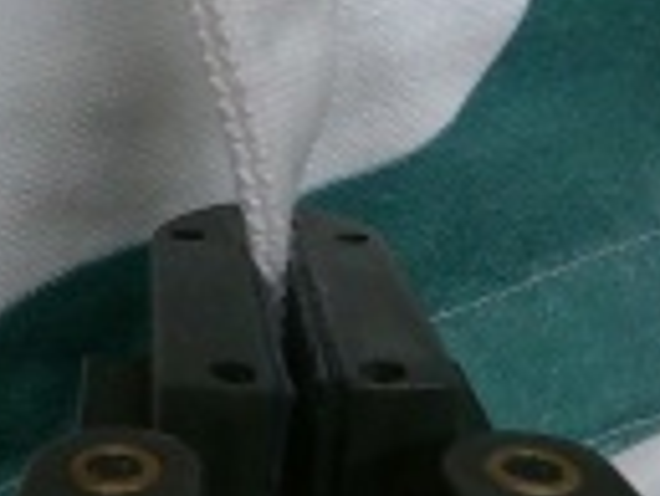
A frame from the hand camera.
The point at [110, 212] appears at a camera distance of fifteen centimetres.
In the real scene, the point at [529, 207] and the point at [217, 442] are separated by ten centimetres, point to point.
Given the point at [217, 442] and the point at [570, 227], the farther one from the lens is the point at [570, 227].
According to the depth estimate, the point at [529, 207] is seventeen centimetres from the camera.
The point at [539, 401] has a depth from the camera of seventeen centimetres.
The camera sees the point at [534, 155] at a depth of seventeen centimetres.
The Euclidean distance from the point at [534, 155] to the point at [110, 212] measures seven centimetres.
